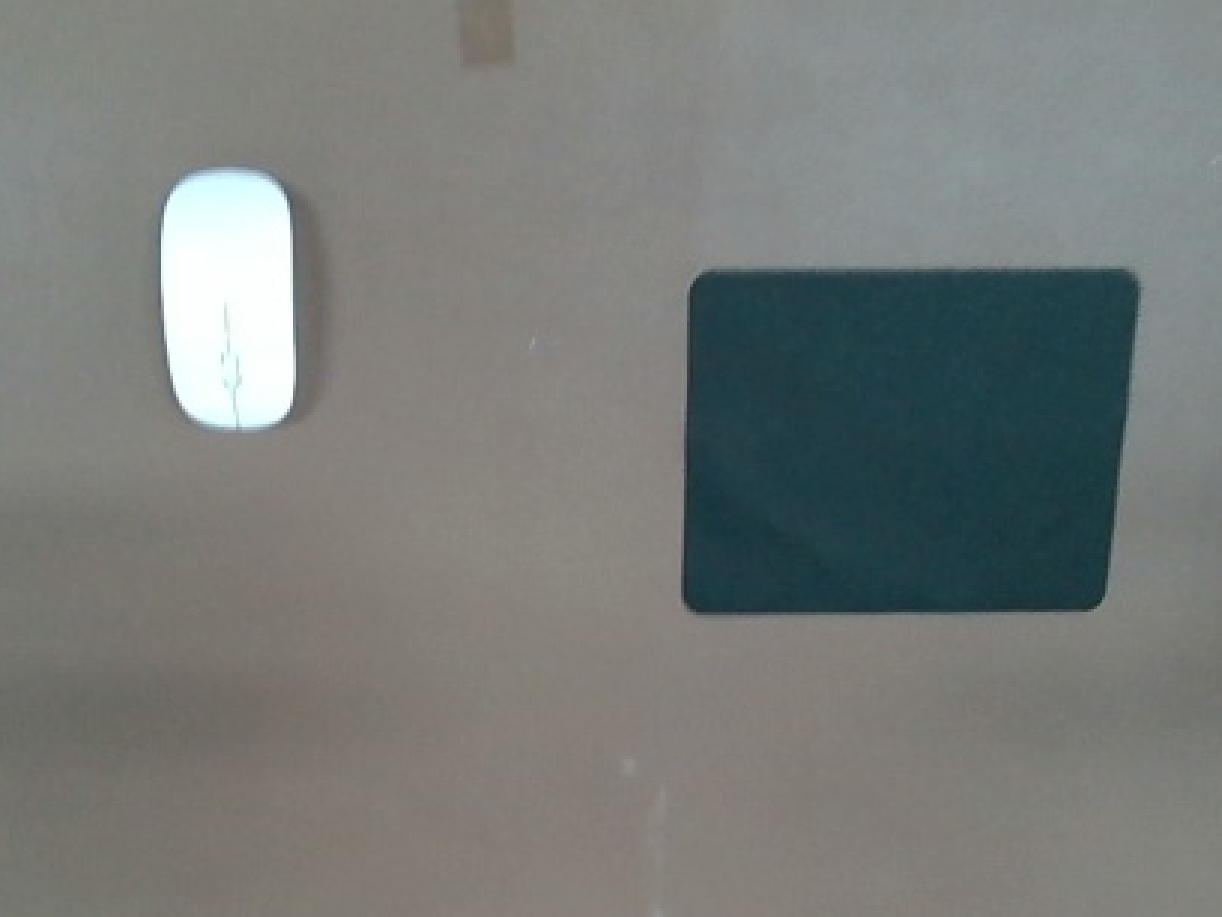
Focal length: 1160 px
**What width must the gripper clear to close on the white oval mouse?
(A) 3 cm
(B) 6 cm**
B

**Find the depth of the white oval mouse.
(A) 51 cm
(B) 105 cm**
A

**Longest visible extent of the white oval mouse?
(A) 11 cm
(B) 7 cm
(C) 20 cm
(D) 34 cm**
A

